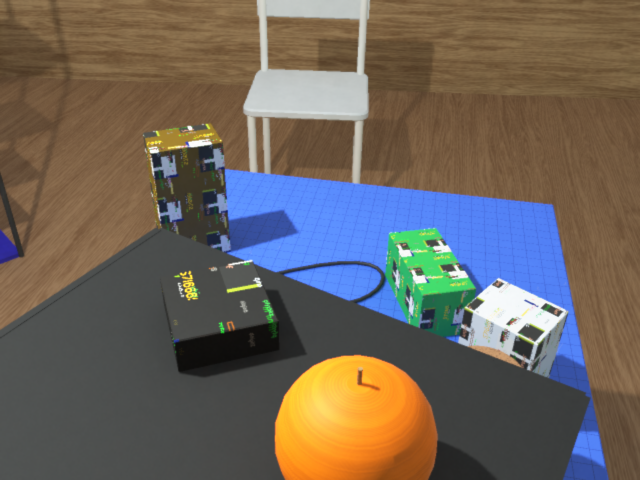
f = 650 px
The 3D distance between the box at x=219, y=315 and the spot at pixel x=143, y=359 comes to 2.4 in.
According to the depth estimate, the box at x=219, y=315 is 17.1 in from the camera.
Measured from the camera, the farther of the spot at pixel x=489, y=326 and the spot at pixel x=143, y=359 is the spot at pixel x=489, y=326.
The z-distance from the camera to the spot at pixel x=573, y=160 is 118.1 in.
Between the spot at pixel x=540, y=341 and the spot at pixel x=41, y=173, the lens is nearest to the spot at pixel x=540, y=341.
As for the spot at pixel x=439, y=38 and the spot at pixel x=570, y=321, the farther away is the spot at pixel x=439, y=38.
